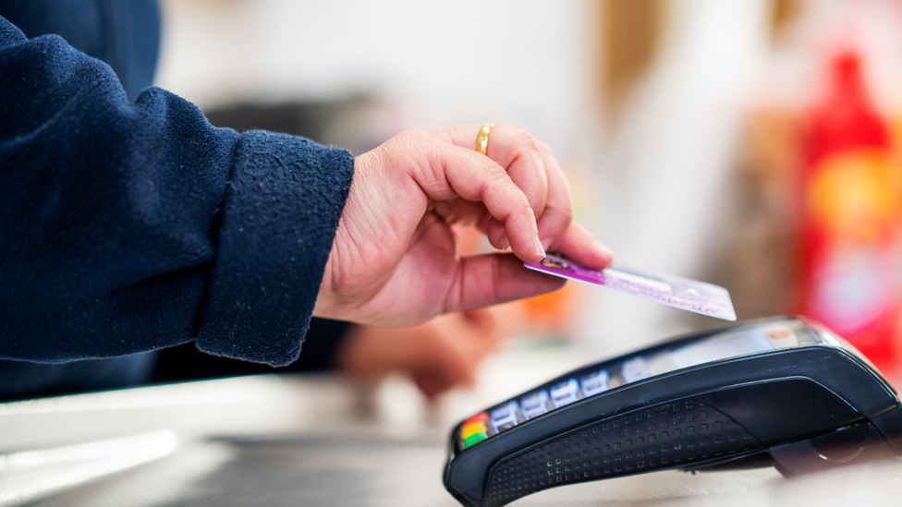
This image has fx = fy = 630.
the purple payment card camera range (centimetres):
23
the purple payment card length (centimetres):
8
